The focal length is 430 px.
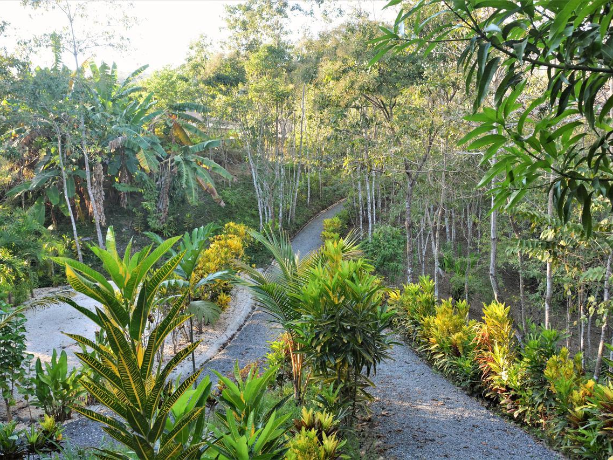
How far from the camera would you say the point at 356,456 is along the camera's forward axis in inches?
165

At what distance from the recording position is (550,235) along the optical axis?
17.4ft

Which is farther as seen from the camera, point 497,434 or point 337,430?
point 497,434

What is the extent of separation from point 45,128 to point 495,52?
546 inches

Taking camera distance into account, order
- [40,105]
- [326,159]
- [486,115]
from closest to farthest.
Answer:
[486,115]
[40,105]
[326,159]

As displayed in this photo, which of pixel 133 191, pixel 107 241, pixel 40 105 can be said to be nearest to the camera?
pixel 107 241

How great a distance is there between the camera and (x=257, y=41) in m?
16.3

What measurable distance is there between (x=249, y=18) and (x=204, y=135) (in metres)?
5.14

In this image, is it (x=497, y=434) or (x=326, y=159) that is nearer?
(x=497, y=434)

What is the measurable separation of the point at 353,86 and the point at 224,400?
30.4ft

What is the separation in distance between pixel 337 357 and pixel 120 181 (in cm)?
1474

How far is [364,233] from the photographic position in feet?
65.3

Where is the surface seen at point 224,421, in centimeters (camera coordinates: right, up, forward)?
(-63, -148, 334)

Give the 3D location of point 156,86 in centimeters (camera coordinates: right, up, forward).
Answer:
(-684, 653, 1969)

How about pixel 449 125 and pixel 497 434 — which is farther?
pixel 449 125

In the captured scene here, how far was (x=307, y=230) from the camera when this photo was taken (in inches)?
836

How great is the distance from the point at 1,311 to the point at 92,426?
6.11 ft

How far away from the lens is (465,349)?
6.55 meters

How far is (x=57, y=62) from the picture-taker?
1329cm

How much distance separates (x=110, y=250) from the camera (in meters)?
2.58

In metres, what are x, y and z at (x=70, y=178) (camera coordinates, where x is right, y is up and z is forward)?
(-7.68, 1.67, 14.18)

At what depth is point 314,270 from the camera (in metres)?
4.91

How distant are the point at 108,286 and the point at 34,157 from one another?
15514 mm
